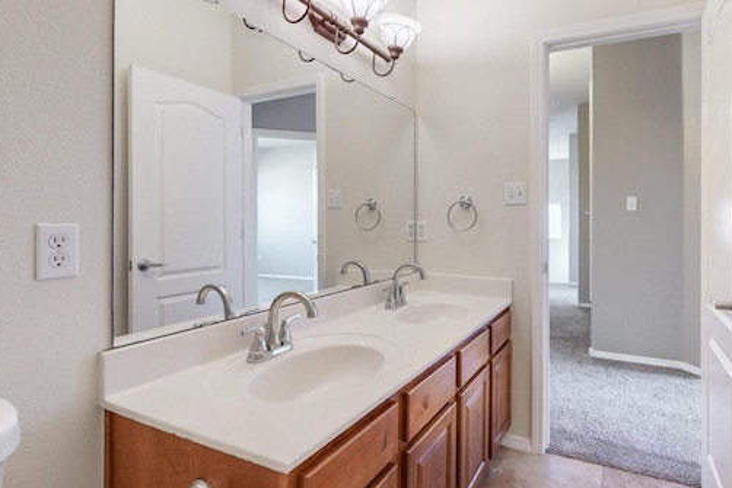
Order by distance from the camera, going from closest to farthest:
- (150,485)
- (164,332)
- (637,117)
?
1. (150,485)
2. (164,332)
3. (637,117)

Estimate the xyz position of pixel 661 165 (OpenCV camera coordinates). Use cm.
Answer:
(219, -59, 313)

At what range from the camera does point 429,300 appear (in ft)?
6.92

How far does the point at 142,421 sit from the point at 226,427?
21cm

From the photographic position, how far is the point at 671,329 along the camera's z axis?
3.16m

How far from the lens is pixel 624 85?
3.22 meters

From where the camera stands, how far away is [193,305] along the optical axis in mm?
1258

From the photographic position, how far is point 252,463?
0.80 metres

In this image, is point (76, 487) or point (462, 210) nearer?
point (76, 487)

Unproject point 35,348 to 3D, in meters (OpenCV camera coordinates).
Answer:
(-0.65, 0.20, 0.91)

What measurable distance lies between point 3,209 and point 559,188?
7812 mm

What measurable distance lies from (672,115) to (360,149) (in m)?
2.54

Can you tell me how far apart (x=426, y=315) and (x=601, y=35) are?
4.93 feet

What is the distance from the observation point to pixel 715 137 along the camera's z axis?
1.48m

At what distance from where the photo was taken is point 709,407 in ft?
5.35

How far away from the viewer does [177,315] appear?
3.96 feet

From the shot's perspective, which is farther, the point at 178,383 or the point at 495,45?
the point at 495,45

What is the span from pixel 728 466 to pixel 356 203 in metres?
1.60

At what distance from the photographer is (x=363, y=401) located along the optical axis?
3.21 ft

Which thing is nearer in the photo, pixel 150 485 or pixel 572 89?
pixel 150 485

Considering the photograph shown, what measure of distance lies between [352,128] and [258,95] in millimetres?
578

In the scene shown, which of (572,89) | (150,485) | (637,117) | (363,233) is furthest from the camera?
(572,89)

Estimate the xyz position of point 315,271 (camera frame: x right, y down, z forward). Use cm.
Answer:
(-20, 11, 178)
